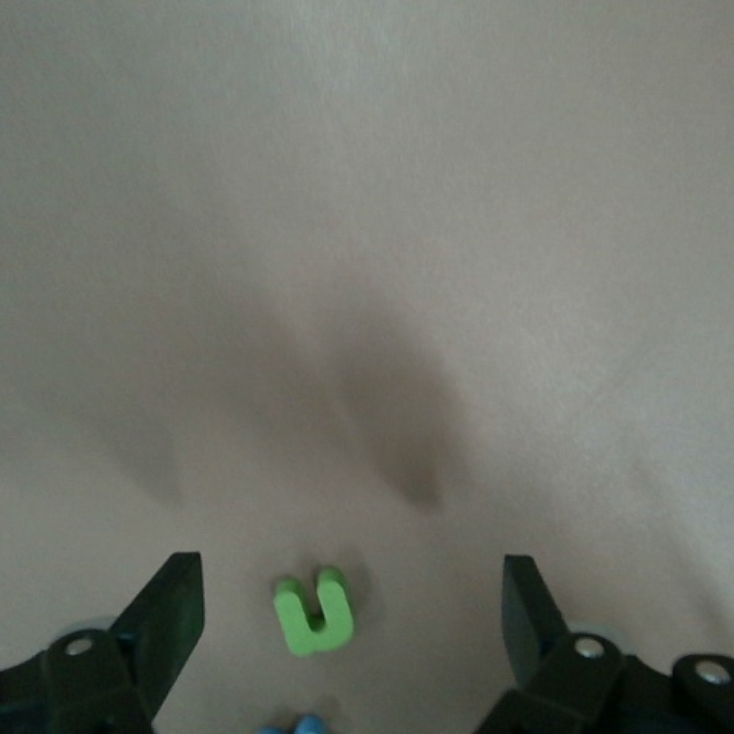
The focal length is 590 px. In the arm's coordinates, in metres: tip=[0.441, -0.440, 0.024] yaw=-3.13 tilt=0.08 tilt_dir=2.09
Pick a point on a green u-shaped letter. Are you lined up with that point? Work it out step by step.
Green u-shaped letter: pixel (315, 612)
Spot straight below the gripper: (353, 547)
Gap right in the picture ≈ -0.013 m
Gap up in the picture ≈ -0.023 m
Picture right, in the arm's axes = (cos(yaw), sin(yaw)) = (cos(-3.13), sin(-3.13)) = (-1.000, -0.012)
Picture up, in the arm's axes = (-sin(yaw), cos(yaw)) = (0.012, -1.000)
Move = gap right * picture right + gap up * picture up = -0.013 * (-1.000, -0.012) + (-0.023) * (0.012, -1.000) = (0.013, 0.023) m
Goal = tip + move = (0.441, -0.440) + (0.013, 0.023) = (0.454, -0.417) m
Length of the move = sqrt(0.013^2 + 0.023^2) = 0.026 m
Lined up (within 0.02 m)? 0.026 >= 0.02, so no
